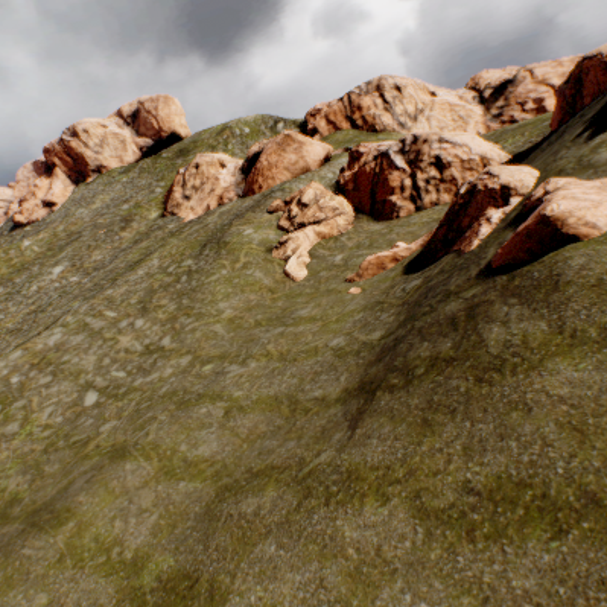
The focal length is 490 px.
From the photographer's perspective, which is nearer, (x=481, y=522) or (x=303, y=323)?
(x=481, y=522)

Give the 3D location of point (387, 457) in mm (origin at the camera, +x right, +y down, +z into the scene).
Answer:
(1720, 3191, 10455)

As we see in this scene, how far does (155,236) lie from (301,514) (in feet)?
141

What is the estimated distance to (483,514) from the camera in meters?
8.41

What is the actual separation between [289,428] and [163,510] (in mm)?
3990

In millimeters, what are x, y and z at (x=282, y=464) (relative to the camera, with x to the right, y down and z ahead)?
(-572, 4036, 12451)

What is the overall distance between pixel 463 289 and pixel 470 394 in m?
4.70

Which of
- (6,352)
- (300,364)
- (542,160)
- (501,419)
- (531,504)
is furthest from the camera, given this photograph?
(6,352)

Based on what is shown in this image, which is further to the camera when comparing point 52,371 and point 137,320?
point 137,320

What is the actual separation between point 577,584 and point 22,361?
30969 millimetres

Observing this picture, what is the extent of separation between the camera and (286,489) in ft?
37.4

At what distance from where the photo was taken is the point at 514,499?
8319mm

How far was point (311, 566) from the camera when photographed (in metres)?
9.05

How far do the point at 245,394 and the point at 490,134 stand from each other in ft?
158

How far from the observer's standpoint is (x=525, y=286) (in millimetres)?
12128

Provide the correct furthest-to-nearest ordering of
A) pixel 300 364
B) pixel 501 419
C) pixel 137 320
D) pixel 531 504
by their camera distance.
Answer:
pixel 137 320
pixel 300 364
pixel 501 419
pixel 531 504

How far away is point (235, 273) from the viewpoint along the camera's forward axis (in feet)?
101

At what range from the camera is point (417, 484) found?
948cm

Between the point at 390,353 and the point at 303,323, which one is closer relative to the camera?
the point at 390,353

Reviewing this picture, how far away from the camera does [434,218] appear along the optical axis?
1220 inches

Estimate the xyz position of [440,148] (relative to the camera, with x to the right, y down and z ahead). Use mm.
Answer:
(9423, -10851, 33924)

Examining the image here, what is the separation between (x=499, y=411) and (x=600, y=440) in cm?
178

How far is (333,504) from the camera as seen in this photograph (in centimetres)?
1009
